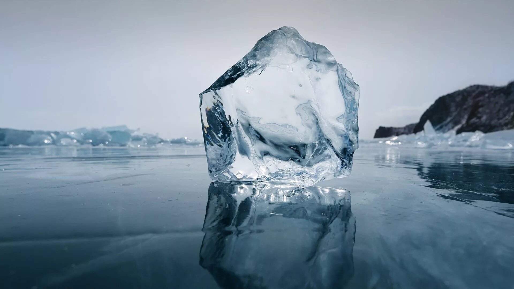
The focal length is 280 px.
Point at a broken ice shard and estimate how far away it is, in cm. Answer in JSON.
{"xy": [282, 114], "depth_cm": 64.4}
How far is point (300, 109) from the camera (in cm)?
64.1
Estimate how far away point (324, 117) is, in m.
0.653
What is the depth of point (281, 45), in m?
0.650
